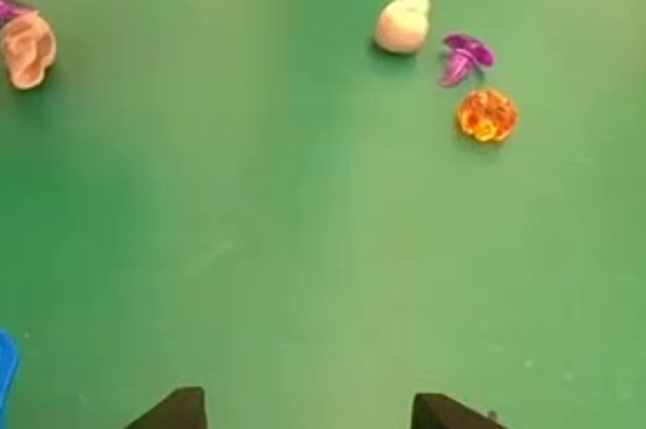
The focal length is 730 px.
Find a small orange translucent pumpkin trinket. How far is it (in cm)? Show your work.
Position in the image: (488, 115)
Edge pixels: (457, 116), (517, 116)
Size in the image = 517 - 457 = 60 px
Physical size ~ 2.5 cm
Depth = focal length * physical size / size in the image = 730 * 2.5 / 60 = 30.4 cm
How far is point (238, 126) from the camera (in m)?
0.30
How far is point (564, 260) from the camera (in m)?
0.27
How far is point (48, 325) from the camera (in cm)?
24.2
